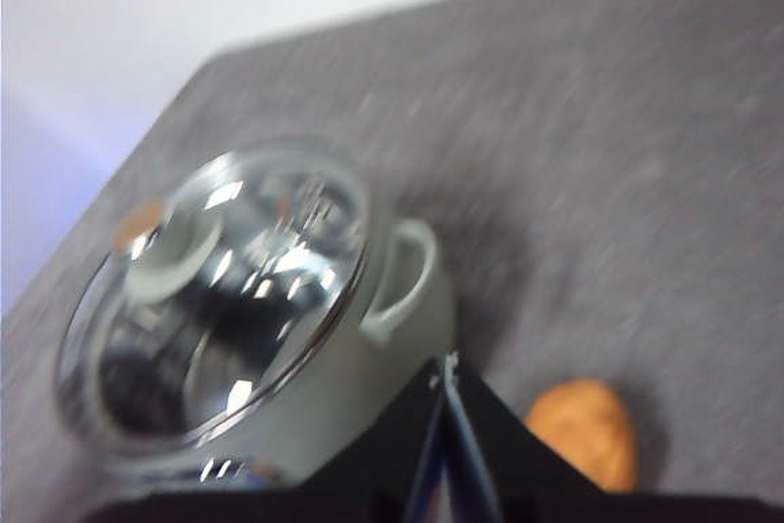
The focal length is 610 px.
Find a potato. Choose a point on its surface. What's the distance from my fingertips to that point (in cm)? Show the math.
Where the fingertips would meet: pixel (445, 373), depth ≈ 13.4 cm
Potato: pixel (584, 432), depth ≈ 31.9 cm
Ahead = object depth - fingertip depth = 31.9 - 13.4 = 18.5 cm
Right of the fingertips ≈ 7.2 cm
Down from the fingertips ≈ 6.7 cm
Distance = √(ahead² + right² + down²) = √(18.5² + 7.2² + 6.7²) = 21.0 cm
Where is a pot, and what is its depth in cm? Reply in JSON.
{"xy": [347, 366], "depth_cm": 33.1}
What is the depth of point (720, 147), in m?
0.453
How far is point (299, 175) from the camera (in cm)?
43.3
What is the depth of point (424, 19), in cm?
78.5
